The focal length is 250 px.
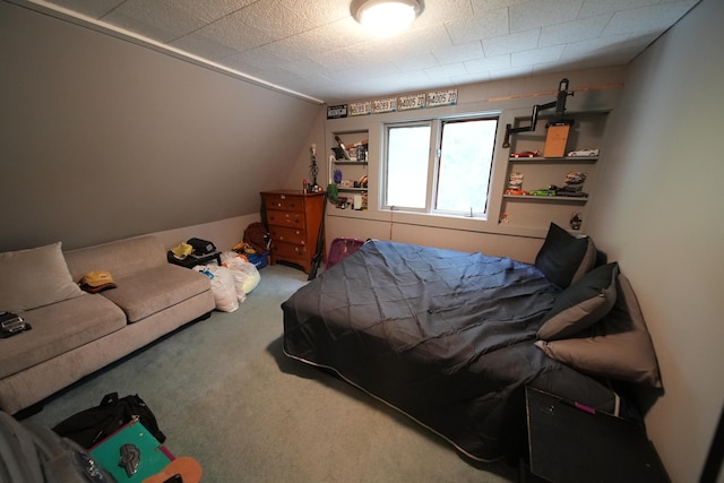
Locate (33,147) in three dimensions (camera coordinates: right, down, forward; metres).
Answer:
(-2.13, -0.61, 1.64)

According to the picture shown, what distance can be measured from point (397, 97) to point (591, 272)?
8.12 feet

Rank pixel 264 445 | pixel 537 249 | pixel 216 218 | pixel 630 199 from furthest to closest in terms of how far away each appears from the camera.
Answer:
pixel 216 218 > pixel 537 249 > pixel 630 199 > pixel 264 445

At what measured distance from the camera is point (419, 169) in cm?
320

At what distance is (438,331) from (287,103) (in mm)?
2762

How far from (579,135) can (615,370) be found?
2157 millimetres

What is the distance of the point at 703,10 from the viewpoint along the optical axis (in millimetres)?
1242

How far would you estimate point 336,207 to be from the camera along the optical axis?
363cm

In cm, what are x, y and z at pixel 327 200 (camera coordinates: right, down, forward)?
(-50, -59, 367)

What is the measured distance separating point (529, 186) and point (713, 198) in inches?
66.7

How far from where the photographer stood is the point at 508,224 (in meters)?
2.73

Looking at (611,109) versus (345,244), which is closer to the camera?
(611,109)

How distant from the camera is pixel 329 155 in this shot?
11.5 feet

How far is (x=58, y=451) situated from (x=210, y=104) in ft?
7.70

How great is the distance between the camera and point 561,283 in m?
1.91

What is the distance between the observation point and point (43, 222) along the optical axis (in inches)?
79.0

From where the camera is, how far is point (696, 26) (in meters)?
1.28

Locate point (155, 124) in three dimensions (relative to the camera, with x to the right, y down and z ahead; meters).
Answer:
(-1.66, -0.94, 2.04)

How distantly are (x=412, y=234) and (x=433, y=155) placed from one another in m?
0.98

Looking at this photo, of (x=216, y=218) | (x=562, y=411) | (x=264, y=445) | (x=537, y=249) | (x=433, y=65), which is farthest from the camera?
(x=216, y=218)

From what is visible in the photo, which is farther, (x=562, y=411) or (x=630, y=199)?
(x=630, y=199)

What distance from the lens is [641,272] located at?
54.6 inches

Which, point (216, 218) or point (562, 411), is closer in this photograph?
point (562, 411)
